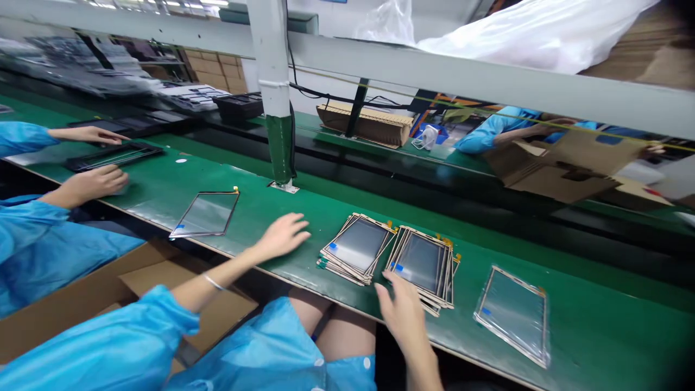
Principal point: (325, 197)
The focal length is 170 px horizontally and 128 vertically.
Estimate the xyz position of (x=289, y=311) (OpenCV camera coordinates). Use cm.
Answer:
(-8.7, 36.6, 41.7)

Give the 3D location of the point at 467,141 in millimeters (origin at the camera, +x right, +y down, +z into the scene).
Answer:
(902, -461, 1092)

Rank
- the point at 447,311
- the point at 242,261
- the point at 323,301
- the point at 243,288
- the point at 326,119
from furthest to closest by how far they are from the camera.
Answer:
the point at 326,119 → the point at 243,288 → the point at 323,301 → the point at 447,311 → the point at 242,261

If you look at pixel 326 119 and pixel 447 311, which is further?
pixel 326 119

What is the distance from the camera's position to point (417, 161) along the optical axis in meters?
1.120

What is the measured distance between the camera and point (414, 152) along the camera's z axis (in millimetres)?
1052

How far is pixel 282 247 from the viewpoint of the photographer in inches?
13.76

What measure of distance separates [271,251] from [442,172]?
108.8 cm

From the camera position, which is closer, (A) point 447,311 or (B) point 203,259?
(A) point 447,311

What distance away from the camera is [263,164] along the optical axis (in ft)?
2.491

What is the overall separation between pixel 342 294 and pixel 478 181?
3.447 feet

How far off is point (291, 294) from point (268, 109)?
1.939 ft

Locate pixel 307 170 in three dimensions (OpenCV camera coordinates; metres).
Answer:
(-0.183, -0.346, 1.729)

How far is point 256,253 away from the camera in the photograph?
33.4cm

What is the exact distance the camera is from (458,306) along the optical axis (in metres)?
0.379

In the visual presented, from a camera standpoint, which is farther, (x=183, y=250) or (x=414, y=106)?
(x=183, y=250)

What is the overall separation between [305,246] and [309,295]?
0.167 m

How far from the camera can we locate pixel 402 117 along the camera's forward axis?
1009 millimetres

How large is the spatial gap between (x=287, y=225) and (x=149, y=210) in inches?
15.42

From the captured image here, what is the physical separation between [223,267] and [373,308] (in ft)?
1.031

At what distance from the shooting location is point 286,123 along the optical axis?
0.398 metres

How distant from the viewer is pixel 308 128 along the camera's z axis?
116.6 cm

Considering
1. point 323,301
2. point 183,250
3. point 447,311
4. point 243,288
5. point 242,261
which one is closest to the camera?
point 242,261
